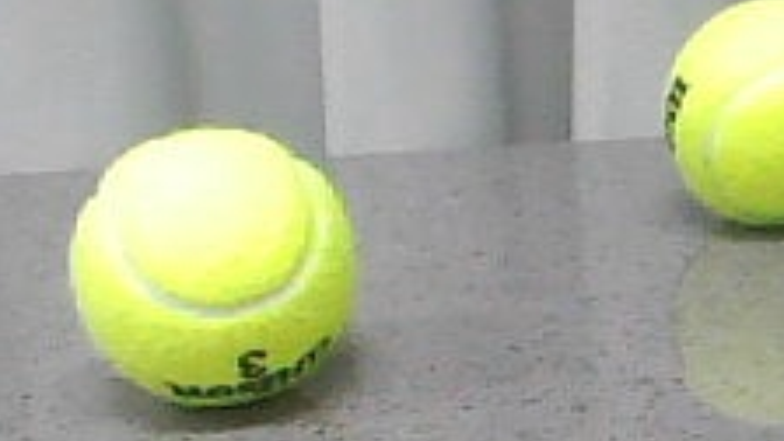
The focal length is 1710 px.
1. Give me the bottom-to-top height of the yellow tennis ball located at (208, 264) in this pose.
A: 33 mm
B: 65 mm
B
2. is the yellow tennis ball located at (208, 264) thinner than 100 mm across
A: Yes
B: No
A
